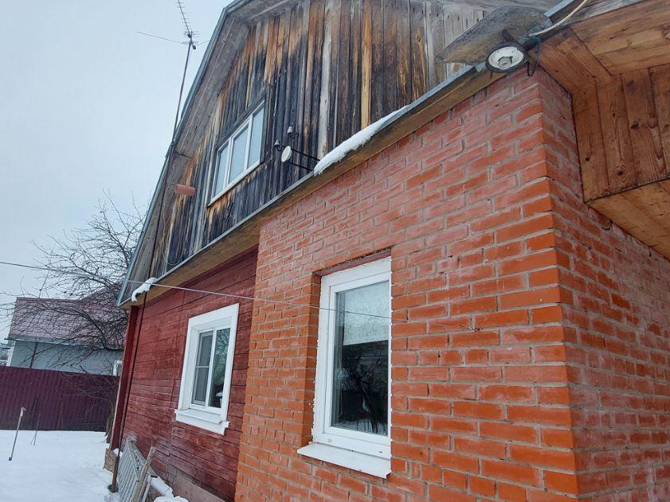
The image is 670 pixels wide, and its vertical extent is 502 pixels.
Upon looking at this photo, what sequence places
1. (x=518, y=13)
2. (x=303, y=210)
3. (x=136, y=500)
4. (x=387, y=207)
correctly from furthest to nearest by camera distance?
(x=136, y=500) > (x=303, y=210) > (x=387, y=207) > (x=518, y=13)

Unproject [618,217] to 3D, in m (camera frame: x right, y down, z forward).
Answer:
(1.49, -0.16, 2.38)

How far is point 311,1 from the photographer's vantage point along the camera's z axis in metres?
5.10

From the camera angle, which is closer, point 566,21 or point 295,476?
point 566,21

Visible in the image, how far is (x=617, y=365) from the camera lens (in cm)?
203

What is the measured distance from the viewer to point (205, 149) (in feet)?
22.2

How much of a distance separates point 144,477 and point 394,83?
481 cm

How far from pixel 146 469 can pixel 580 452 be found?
4.45 metres

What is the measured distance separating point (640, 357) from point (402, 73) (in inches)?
94.9

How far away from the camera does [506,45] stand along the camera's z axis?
200 centimetres

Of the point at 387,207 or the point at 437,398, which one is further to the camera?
the point at 387,207

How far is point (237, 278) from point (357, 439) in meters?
2.87

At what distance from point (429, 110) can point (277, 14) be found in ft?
14.1

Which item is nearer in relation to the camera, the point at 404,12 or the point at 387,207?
the point at 387,207

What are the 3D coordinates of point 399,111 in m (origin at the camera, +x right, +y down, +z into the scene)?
(0.37, -0.83, 2.60)

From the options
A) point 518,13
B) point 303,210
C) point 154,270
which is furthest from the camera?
point 154,270

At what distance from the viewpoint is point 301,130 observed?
168 inches

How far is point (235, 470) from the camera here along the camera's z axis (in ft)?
12.9

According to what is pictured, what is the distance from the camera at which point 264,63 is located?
5.75 meters

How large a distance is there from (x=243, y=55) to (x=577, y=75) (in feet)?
17.9

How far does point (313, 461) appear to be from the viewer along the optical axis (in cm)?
267

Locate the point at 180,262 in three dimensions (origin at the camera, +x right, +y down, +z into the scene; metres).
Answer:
(-2.47, 0.19, 6.21)

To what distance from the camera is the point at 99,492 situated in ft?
19.9
